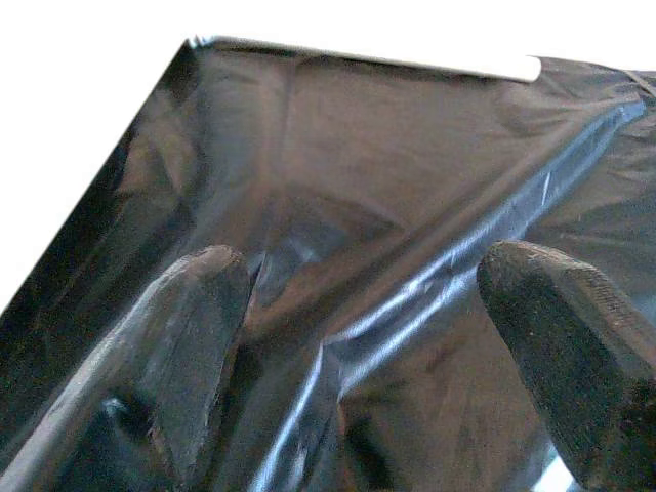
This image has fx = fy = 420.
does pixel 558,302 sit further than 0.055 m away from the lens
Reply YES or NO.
YES
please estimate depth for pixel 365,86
about 0.417 m
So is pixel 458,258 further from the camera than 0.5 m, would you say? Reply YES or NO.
NO
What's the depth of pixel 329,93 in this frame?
about 0.394 m
